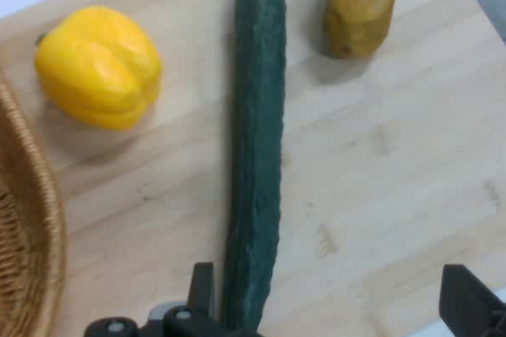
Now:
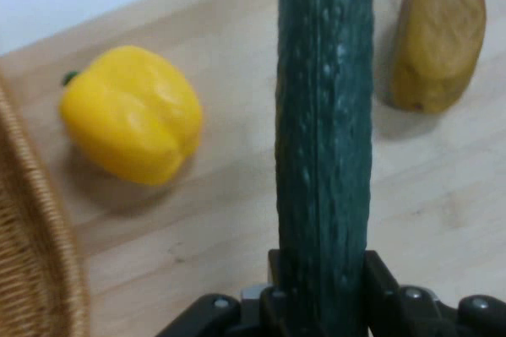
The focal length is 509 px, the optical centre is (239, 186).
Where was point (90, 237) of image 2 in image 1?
[65, 183]
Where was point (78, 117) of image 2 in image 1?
[49, 65]
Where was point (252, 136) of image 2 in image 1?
[207, 87]
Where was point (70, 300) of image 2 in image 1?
[52, 220]
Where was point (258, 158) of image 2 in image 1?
[213, 106]
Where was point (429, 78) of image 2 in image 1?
[353, 22]
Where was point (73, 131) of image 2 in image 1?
[45, 79]
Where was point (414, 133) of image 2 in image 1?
[347, 78]
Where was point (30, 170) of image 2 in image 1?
[9, 113]
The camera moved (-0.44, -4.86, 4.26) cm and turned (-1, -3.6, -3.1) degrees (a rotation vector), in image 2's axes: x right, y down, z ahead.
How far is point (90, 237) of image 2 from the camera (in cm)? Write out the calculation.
Match in image 1: (65, 183)
Lens distortion: small
Corrected for the turn = (65, 183) rotated by (1, 3.6, 3.1) degrees = (101, 166)
Disparity in y = 166 - 237 = -71 px
Pixels from centre = 166 - 186 = -20 px
Depth = (focal length · move down - pixels from centre · move ahead) / disparity = (509 · (-4.86) - (-20) · 4.26) / (-71) = (-2473.74 - (-85.2)) / (-71) = -2388.54 / (-71) = 33.6 cm
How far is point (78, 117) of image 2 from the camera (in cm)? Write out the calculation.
Match in image 1: (49, 65)
Lens distortion: small
Corrected for the turn = (49, 65) rotated by (1, 3.6, 3.1) degrees = (91, 49)
Disparity in y = 49 - 117 = -68 px
Pixels from centre = 49 - 186 = -137 px
Depth = (focal length · move down - pixels from centre · move ahead) / disparity = (509 · (-4.86) - (-137) · 4.26) / (-68) = (-2473.74 - (-583.62)) / (-68) = -1890.12 / (-68) = 27.8 cm
